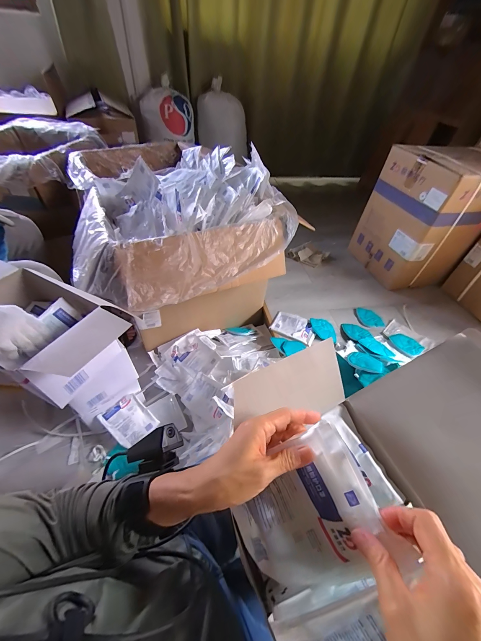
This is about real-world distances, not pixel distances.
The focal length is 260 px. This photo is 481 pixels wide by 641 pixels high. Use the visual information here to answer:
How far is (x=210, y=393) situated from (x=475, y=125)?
2205 millimetres

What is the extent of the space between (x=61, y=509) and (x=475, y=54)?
8.752 ft

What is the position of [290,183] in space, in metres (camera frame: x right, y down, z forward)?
(0.445, -1.207, 2.280)

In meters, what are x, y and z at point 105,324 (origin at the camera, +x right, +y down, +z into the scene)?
(-0.283, 0.008, 0.542)

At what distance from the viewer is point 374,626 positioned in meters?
0.22

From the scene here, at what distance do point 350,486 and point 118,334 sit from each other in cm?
47.9

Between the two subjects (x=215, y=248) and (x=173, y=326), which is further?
(x=173, y=326)

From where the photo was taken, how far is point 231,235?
0.80m

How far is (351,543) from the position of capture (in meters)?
0.23

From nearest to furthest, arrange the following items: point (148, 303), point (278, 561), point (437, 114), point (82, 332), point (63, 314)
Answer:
1. point (278, 561)
2. point (82, 332)
3. point (63, 314)
4. point (148, 303)
5. point (437, 114)

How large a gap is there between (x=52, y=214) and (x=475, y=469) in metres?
1.57

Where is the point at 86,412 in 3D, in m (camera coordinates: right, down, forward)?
(-0.463, 0.274, 0.775)

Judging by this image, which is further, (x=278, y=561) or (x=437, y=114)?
(x=437, y=114)

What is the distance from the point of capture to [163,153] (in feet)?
4.54

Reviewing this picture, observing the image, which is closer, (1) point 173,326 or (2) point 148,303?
(2) point 148,303

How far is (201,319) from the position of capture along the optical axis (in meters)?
1.07

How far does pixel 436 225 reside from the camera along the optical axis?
1027mm

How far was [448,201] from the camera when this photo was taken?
0.97 m

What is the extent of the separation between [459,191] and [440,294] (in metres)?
0.53

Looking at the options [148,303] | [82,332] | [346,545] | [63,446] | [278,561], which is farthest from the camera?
[63,446]

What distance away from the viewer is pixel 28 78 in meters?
1.73

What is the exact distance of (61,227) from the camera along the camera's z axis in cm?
123.1

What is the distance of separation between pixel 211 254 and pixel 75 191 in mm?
798
